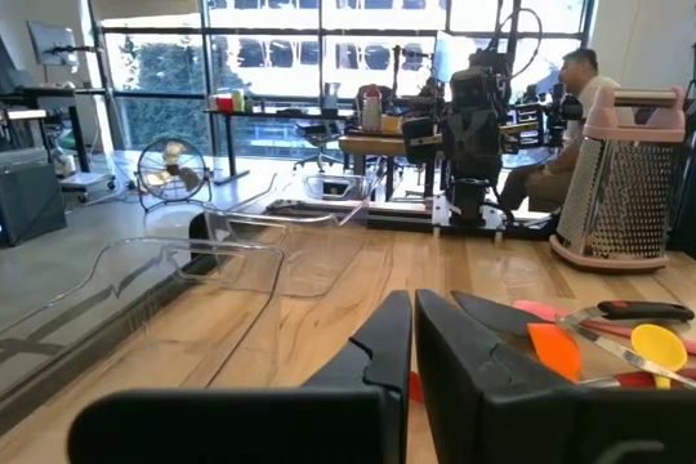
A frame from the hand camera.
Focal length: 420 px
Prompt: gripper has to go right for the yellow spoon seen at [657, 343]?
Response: yes

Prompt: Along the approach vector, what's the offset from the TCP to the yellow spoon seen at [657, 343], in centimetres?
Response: 23.1 centimetres

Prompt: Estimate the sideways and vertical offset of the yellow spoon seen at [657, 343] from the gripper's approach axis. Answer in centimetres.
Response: 25.1 centimetres to the right; 16.9 centimetres down

